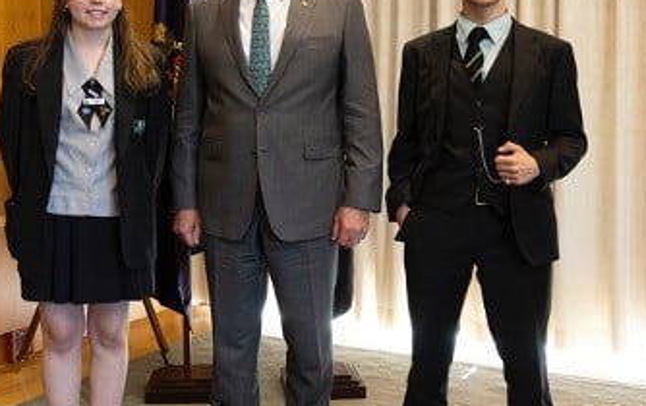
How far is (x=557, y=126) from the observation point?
2.31 metres

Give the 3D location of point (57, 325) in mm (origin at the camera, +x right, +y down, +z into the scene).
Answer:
(-707, 325, 2449)

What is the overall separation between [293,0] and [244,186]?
502 mm

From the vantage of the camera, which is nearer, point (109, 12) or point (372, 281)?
point (109, 12)

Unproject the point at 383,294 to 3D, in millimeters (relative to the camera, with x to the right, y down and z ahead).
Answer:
(287, 434, 4464)

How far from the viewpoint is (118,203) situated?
2.39 metres

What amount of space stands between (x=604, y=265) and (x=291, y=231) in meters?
2.06

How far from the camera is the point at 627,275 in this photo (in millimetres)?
3928

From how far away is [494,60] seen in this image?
91.2 inches

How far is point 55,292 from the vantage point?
2383 mm

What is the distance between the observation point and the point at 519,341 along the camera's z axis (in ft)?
7.62

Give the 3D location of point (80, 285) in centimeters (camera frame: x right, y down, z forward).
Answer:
(-63, 21, 238)

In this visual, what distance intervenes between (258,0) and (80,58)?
493 millimetres

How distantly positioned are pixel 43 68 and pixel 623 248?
2.58 meters

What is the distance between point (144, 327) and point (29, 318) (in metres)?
0.67

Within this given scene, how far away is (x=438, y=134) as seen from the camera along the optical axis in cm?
234

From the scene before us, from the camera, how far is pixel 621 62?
12.6 feet

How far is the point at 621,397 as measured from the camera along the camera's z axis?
355cm

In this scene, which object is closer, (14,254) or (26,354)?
(14,254)

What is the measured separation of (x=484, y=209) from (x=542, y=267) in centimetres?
20
